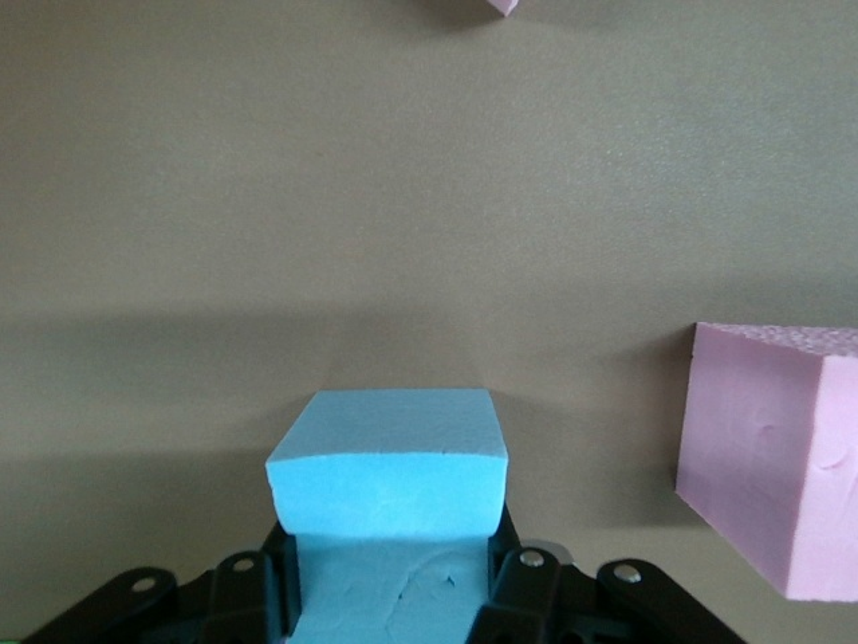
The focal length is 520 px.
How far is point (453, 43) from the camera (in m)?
0.165
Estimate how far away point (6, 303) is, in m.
0.177
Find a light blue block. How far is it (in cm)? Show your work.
Pixel: (377, 463)
Edge pixels: (267, 464), (506, 464)
Span in the image = 506 - 267 = 239 px
True span: about 5.5 cm
Distance = focal length * true span / span in the image = 520 * 5.5 / 239 = 12.0 cm
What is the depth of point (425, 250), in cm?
17.4
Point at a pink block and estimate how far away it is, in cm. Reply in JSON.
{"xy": [770, 432], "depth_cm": 13.5}
